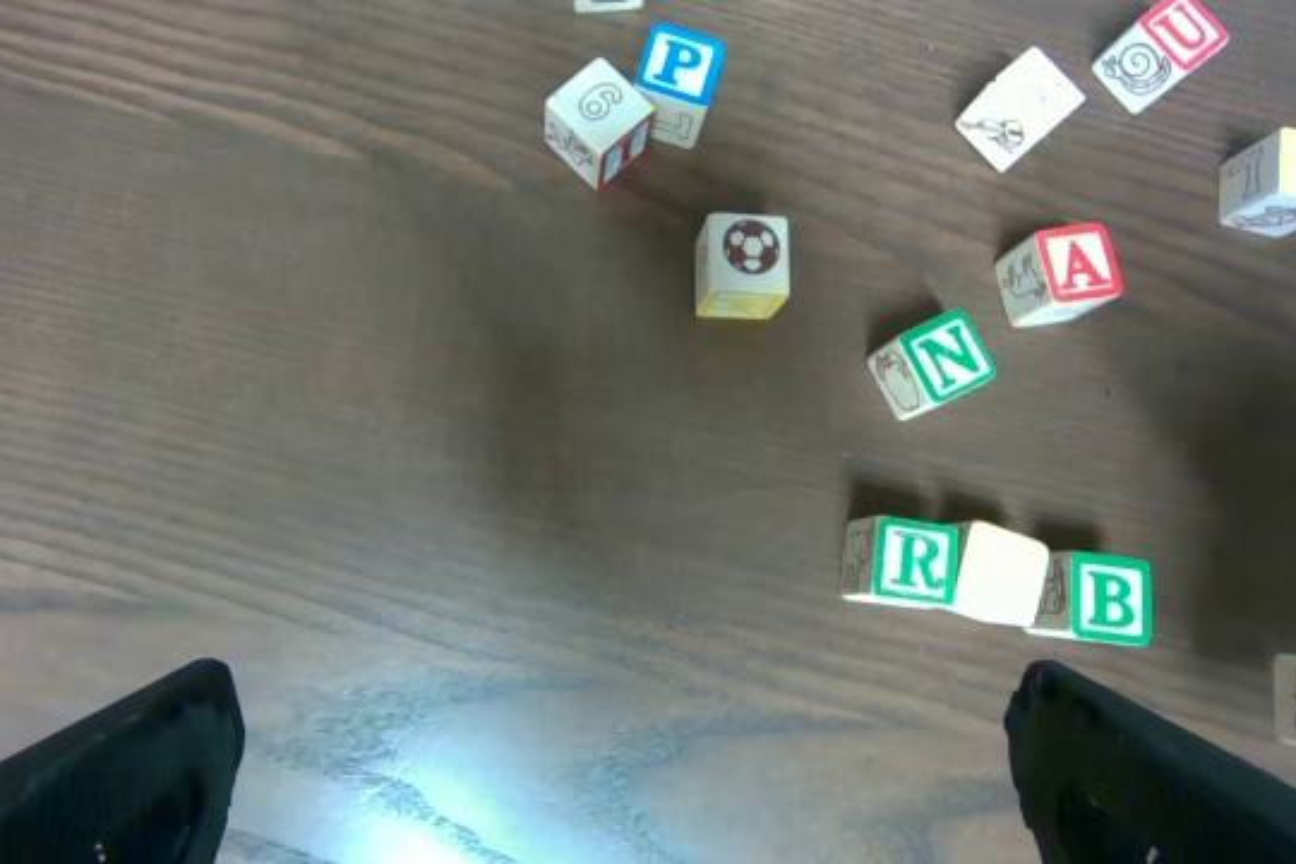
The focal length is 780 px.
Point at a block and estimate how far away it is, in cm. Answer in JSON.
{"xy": [598, 116], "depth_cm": 28.9}
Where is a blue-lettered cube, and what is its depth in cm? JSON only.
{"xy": [685, 56], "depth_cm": 29.6}
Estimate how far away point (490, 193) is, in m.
0.312
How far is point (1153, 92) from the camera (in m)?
0.332
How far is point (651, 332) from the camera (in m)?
0.307
